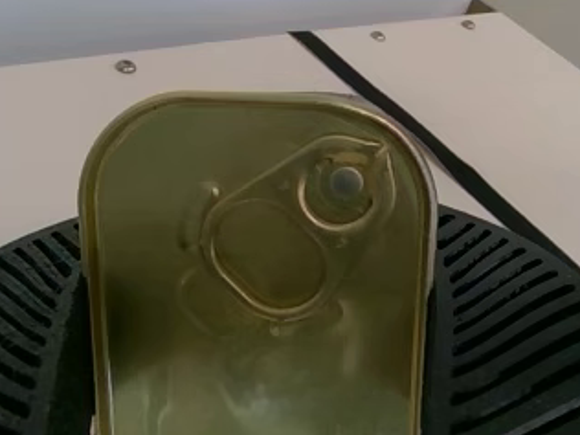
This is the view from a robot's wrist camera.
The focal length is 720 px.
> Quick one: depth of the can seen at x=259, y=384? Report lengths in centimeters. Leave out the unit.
11.3
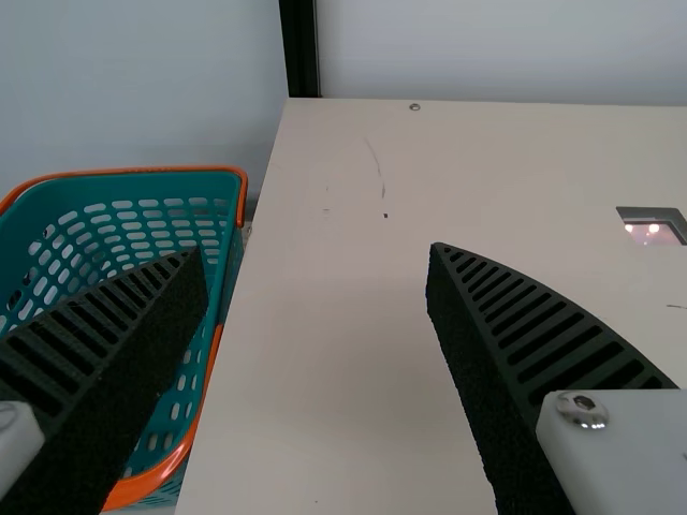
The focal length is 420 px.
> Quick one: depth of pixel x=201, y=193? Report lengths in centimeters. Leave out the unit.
55.8
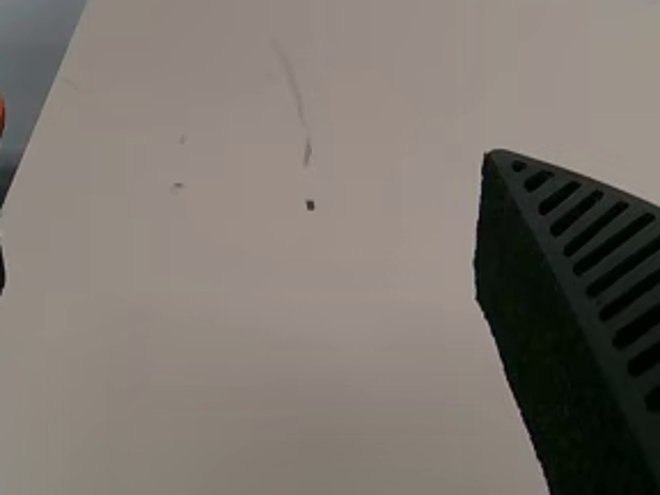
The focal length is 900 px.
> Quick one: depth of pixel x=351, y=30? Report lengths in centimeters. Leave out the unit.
49.4
